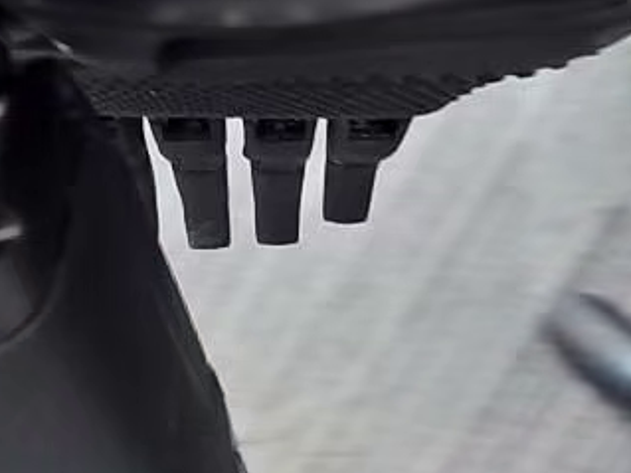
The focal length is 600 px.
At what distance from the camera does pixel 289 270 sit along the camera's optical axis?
2.286ft

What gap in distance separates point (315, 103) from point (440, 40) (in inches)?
0.97

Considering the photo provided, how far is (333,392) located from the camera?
69.1 cm

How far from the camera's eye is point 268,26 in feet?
0.19

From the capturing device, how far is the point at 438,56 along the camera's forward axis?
0.07 metres

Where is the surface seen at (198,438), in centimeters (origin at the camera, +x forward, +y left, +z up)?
(7.3, 1.4, -2.4)

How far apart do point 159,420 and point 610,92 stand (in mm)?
660

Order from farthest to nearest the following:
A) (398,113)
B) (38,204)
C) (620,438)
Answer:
(620,438)
(398,113)
(38,204)

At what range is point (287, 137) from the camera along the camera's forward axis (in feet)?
0.44

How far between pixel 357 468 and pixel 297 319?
17.0 centimetres

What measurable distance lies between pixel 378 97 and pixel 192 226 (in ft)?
0.28

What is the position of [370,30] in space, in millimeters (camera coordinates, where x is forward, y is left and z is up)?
(63, -6, 22)

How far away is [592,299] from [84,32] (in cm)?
64.9

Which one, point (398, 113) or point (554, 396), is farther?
point (554, 396)

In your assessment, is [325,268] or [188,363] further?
[325,268]

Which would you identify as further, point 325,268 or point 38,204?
point 325,268

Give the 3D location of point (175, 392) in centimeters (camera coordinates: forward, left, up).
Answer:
(6.8, 1.6, -1.7)

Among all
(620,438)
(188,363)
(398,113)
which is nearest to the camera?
(188,363)

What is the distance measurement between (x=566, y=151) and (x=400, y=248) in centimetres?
19.7

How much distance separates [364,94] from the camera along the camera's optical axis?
88 millimetres

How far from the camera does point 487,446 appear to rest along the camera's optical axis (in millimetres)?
656

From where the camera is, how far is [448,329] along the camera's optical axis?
2.172 feet

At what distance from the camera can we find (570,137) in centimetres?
63.2
